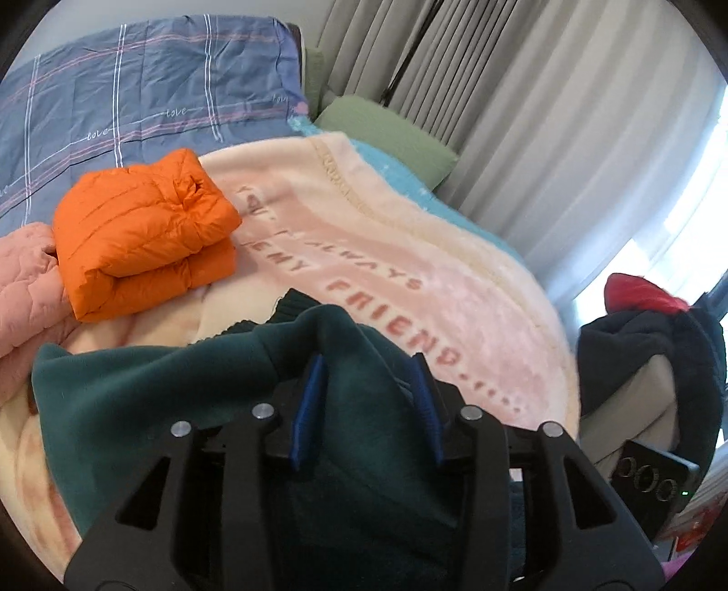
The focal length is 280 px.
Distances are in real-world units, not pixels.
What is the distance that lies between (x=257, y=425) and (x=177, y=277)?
0.241 meters

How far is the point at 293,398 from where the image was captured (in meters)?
0.083

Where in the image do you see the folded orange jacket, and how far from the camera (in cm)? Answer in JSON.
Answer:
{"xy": [141, 237], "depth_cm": 19.4}

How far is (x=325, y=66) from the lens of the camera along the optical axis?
0.951 m

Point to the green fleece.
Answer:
(150, 400)

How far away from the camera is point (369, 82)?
0.956m

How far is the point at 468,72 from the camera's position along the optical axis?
69.6 centimetres

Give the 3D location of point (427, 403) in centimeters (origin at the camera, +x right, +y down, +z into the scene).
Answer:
(2.0, 3.5, 7.9)

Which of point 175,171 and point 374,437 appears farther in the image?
point 175,171

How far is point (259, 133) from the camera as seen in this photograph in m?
0.714

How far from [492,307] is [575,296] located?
704 mm

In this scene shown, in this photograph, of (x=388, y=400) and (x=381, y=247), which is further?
(x=381, y=247)

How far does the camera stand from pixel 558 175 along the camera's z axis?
27.96 inches

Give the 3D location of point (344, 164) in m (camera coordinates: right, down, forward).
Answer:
(-0.044, -0.293, 0.608)

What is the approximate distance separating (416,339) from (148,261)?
284mm

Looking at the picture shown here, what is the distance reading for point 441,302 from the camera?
0.341m

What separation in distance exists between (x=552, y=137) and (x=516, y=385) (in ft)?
2.784

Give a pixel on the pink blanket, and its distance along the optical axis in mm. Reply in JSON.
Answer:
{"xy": [409, 255], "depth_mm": 427}

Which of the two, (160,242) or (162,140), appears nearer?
(160,242)

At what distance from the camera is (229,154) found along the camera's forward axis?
0.439m
